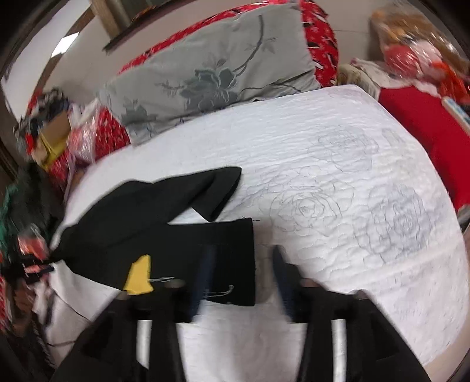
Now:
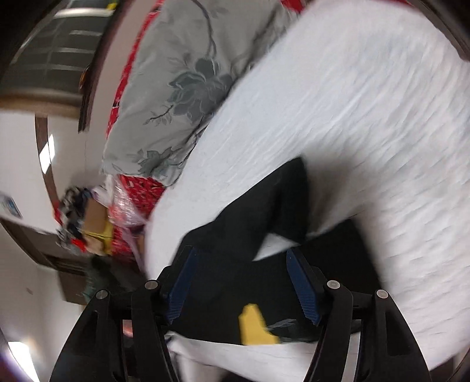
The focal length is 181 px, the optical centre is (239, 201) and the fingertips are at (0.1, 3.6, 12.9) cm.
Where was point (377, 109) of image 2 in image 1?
[310, 168]
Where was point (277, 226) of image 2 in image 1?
[197, 204]
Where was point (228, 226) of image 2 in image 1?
[162, 192]
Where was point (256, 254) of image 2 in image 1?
[171, 219]
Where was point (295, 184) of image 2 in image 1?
[226, 178]
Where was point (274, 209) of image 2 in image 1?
[203, 191]
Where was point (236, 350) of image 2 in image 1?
[113, 296]
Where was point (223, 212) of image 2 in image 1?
[164, 181]
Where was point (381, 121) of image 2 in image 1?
[308, 176]
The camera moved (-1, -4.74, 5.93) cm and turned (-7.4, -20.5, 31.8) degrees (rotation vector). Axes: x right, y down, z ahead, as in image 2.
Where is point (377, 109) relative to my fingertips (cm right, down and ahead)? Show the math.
Same point in image 1: (310, 168)
Lens distortion: too large to triangulate
Estimated depth ~ 11.7 cm
Right of the camera ~ 12.9 cm
Down from the camera ~ -8.7 cm
Offset = (right, down, depth) - fingertips = (12.9, -8.7, 11.7) - (0.1, 3.6, 12.9) = (12.8, -12.3, -1.2) cm
Between the fingers? no
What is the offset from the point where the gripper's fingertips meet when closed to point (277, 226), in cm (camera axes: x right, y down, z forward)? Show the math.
Same point in image 1: (197, 204)
Lens distortion: small
With the camera's turn undone = (197, 204) rotated by (7.4, 20.5, -31.8) degrees = (261, 185)
Disparity in y = 185 - 226 = -41 px
Pixels from centre = 185 - 201 = -16 px
Depth = (focal length * move down - pixels from centre * move ahead) / disparity = (181 * (-4.74) - (-16) * 5.93) / (-41) = (-857.94 - (-94.88)) / (-41) = -763.06 / (-41) = 18.6 cm
Right of the camera = (x - centre x) * depth / focal length = (277 - 239) * 18.6 / 181 = 3.9 cm
Down from the camera = (y - centre y) * depth / focal length = (226 - 201) * 18.6 / 181 = 2.6 cm
Offset = (right, down, depth) - fingertips = (3.9, 2.6, 18.6) - (0.1, 3.6, 12.9) = (3.8, -1.0, 5.7) cm
Between the fingers? no
